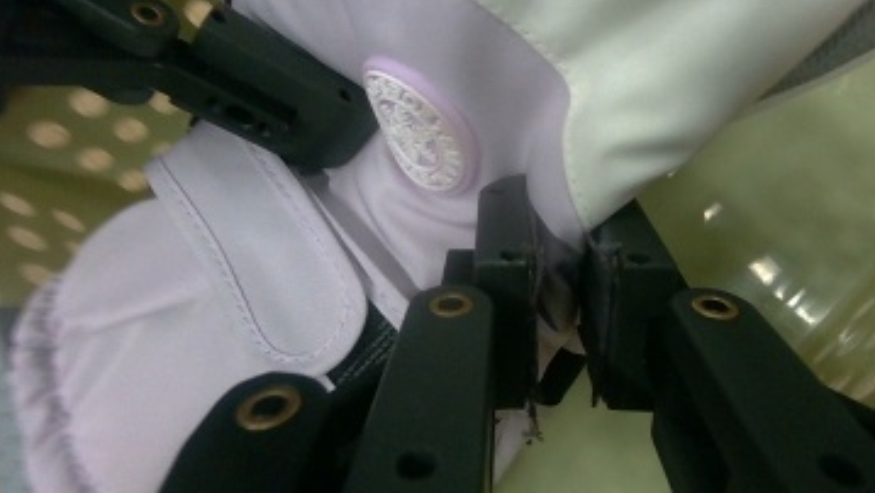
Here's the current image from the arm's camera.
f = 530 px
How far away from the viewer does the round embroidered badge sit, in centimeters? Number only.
8.7
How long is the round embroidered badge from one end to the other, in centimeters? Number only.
2.1
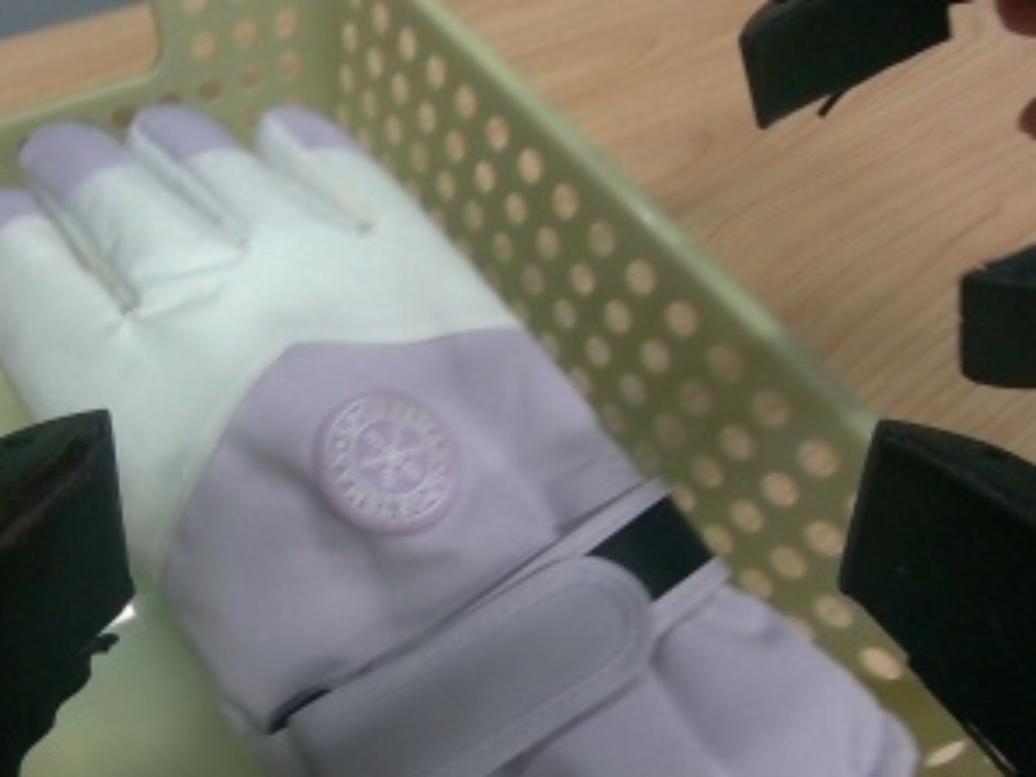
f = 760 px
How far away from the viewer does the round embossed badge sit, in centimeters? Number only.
15.5
